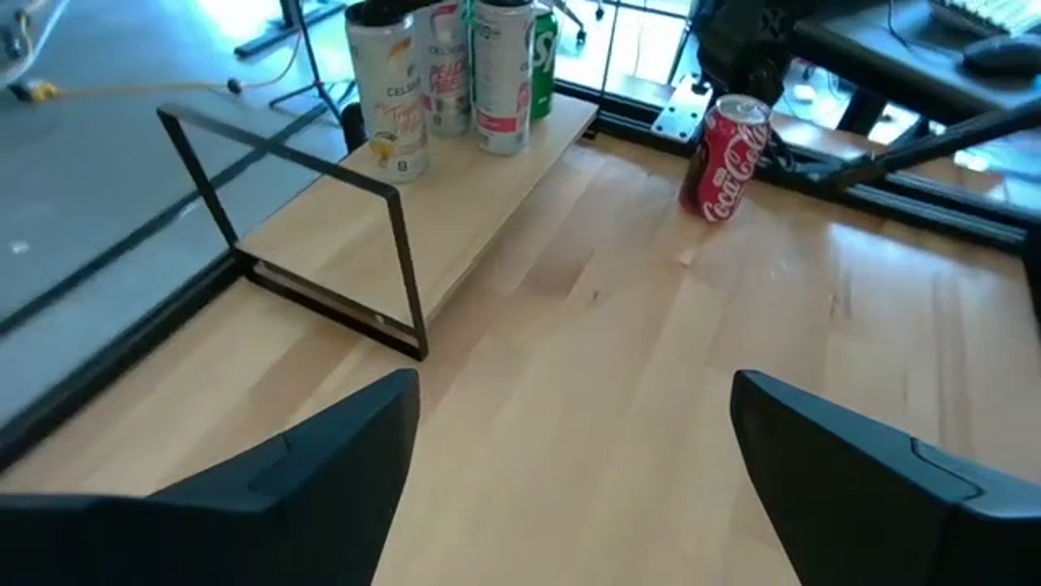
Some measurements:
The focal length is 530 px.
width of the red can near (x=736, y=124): 6.2 centimetres
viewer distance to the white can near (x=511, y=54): 48.9 centimetres
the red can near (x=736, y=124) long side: 12.4 centimetres
